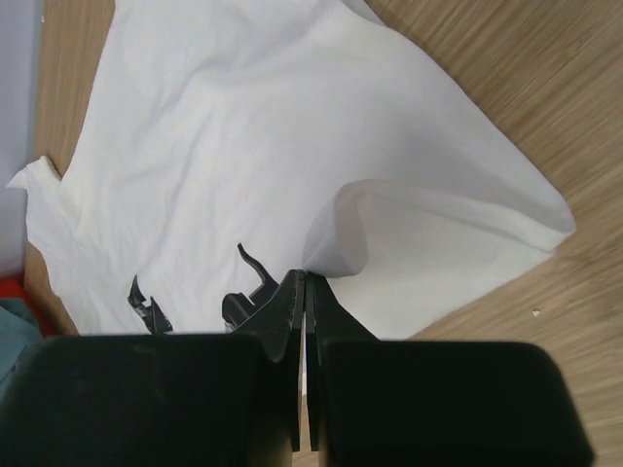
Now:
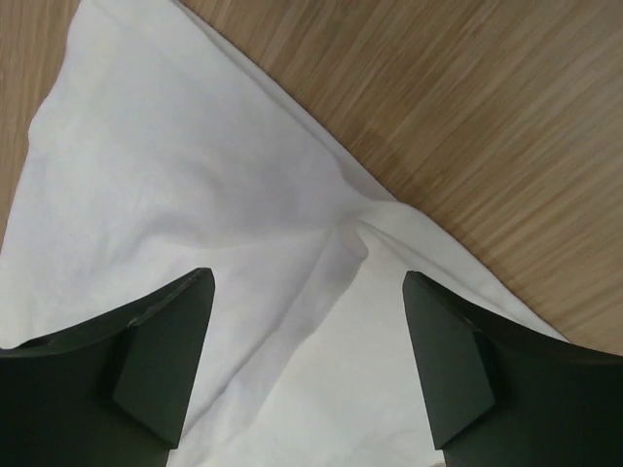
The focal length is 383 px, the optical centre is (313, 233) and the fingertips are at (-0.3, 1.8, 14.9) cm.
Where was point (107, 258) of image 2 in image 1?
[159, 110]
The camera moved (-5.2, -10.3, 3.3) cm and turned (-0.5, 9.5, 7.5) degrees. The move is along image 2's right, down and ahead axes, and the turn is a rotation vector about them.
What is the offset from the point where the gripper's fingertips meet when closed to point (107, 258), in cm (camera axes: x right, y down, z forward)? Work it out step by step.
Match in image 1: (159, 110)
Lens distortion: small
Corrected for the turn = (159, 110) rotated by (0.5, -9.5, -7.5) degrees = (62, 123)
Shift in y = 123 - 258 = -135 px
Pixels from centre = 123 - 233 = -110 px
Depth = (focal length * move down - pixels from centre * move ahead) / shift = (383 * (-10.3) - (-110) * 3.3) / (-135) = (-3944.9 - (-363)) / (-135) = -3581.9 / (-135) = 26.5 cm
Right of the camera ~ -14.4 cm
Down from the camera ~ 1.8 cm
From the fingertips = (right, down, depth) - fingertips = (-14.4, 1.8, 26.5) - (-0.3, 1.8, 14.9) = (-14.1, 0.0, 11.6) cm
Is that point where the fingertips would close? no
